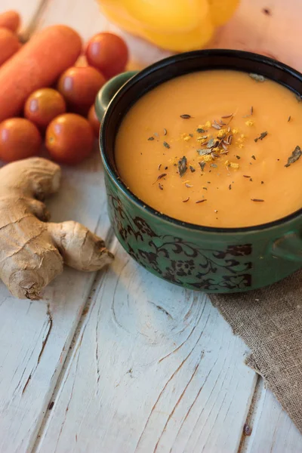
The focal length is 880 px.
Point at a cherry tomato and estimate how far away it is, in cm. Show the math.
Position in the image: (69, 138)
Edge pixels: (69, 113), (69, 163)
Span in the image = 163 - 113 = 50 px
Physical span ≈ 3.0 cm
Depth = focal length * physical span / span in the image = 880 * 3.0 / 50 = 52.8 cm
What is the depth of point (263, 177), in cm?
44.7
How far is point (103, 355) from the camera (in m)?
0.454
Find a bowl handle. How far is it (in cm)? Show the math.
Position in the image: (110, 91)
Edge pixels: (95, 111), (127, 71)
Span in the image = sqrt((127 - 95)^2 + (111 - 71)^2) = 51 px
Physical span ≈ 2.8 cm
Depth = focal length * physical span / span in the image = 880 * 2.8 / 51 = 48.3 cm
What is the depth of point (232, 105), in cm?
48.0
